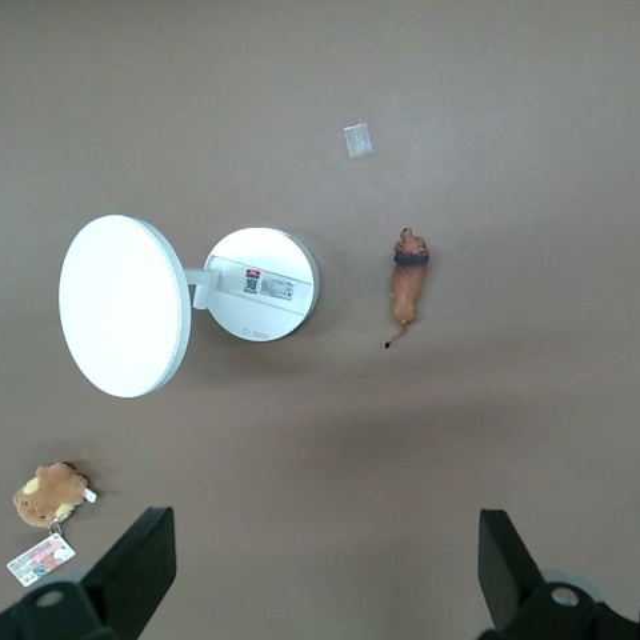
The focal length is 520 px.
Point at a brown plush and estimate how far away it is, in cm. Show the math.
Pixel: (51, 496)
Endpoints: (26, 522), (73, 469)
Apparent size = sqrt((73 - 26)^2 + (522 - 469)^2) = 71 px
True size: about 7.7 cm
Depth = focal length * true size / apparent size = 520 * 7.7 / 71 = 56.4 cm
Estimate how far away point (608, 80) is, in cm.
50.3
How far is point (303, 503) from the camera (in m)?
0.600
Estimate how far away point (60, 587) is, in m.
0.106
